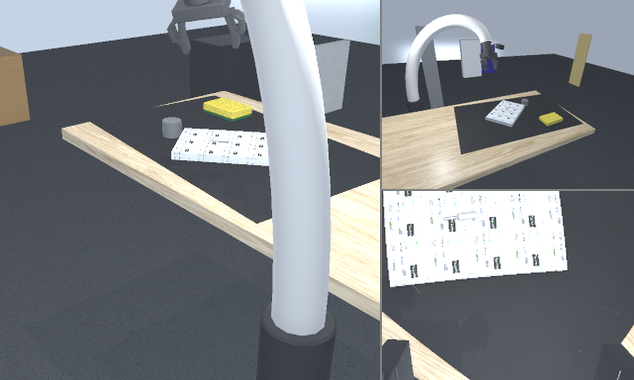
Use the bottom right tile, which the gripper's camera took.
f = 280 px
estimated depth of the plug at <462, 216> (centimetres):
32.4
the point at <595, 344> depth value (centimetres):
39.9
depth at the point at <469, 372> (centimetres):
35.5
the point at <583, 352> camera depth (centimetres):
39.4
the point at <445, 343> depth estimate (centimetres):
34.7
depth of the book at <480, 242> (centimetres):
33.9
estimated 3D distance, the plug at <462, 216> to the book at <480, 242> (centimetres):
3.9
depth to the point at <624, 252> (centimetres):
40.8
